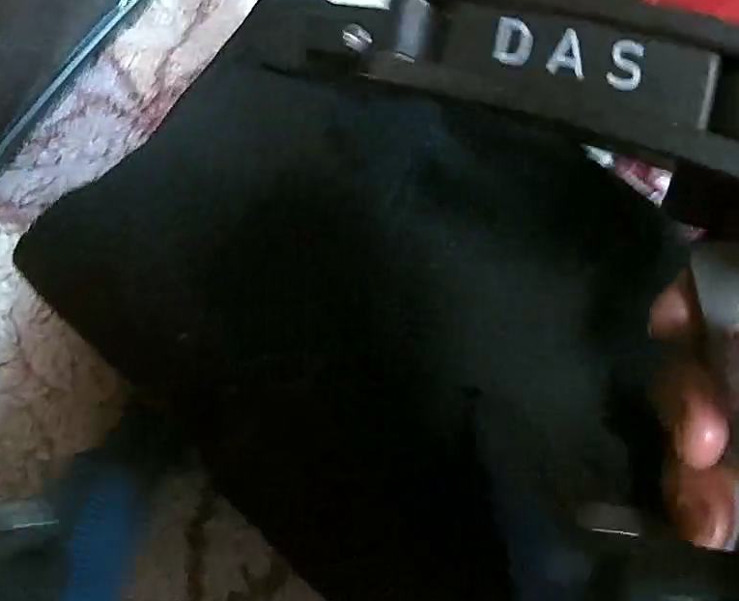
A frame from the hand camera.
In this image, the depth of the spot at pixel <692, 199> is roughly 10 cm.
The camera depth at the spot at pixel <95, 493> is 8 cm.
The spot at pixel <393, 147> sits 15 cm from the camera.
